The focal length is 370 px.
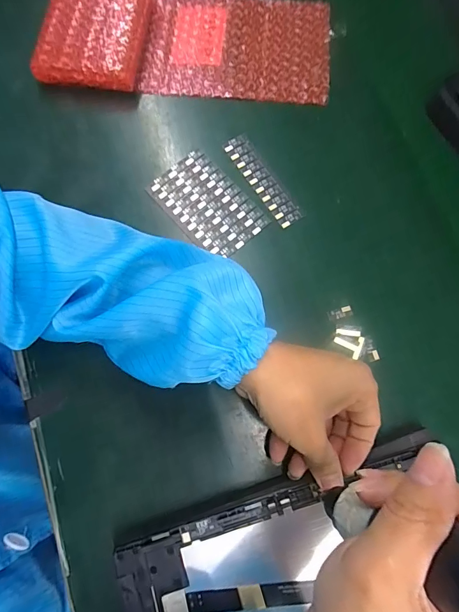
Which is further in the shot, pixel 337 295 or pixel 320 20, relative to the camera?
pixel 320 20

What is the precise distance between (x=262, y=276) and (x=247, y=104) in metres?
0.173

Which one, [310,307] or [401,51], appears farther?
[401,51]

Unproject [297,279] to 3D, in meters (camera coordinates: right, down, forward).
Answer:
(0.058, -0.022, 0.315)

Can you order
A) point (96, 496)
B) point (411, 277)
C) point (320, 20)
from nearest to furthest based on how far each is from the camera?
point (96, 496)
point (411, 277)
point (320, 20)

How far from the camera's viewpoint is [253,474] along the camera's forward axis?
28.2 cm

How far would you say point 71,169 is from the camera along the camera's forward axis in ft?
1.130

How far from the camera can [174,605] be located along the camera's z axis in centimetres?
23.7

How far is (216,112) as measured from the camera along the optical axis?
0.356 meters

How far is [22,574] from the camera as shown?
263 millimetres

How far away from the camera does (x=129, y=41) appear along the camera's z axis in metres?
0.349

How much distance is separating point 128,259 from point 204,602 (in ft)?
0.751

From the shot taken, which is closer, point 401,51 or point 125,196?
point 125,196

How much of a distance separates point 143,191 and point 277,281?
0.480 ft

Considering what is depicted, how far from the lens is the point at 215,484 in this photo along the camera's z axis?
0.285 meters

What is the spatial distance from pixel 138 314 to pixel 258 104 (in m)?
0.253

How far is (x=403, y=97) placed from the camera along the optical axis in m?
0.364

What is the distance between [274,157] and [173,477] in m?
0.291

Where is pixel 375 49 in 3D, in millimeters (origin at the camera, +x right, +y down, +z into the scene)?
(148, -260, 385)

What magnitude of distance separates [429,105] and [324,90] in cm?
9.8

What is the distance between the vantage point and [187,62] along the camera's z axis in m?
0.370

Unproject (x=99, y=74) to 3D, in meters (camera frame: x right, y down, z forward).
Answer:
(-0.118, -0.210, 0.343)

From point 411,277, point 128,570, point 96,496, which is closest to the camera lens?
point 128,570
